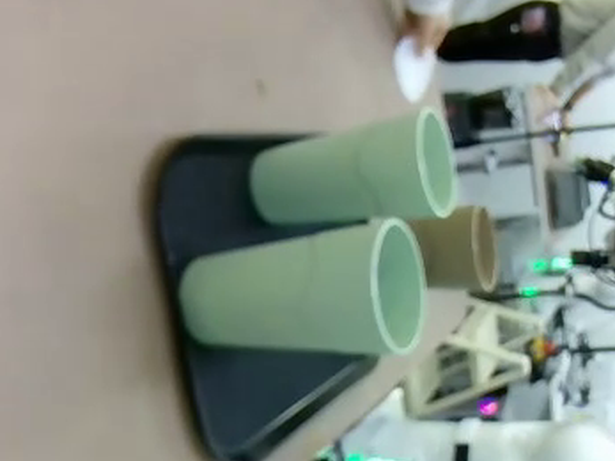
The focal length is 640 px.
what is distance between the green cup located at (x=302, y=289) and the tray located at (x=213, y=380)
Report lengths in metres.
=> 0.129 m
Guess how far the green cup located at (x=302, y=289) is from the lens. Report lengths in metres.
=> 0.402 m
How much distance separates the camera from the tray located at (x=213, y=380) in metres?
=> 0.480 m
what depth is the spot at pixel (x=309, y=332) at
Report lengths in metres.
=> 0.410 m
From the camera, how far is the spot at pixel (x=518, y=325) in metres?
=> 1.924 m
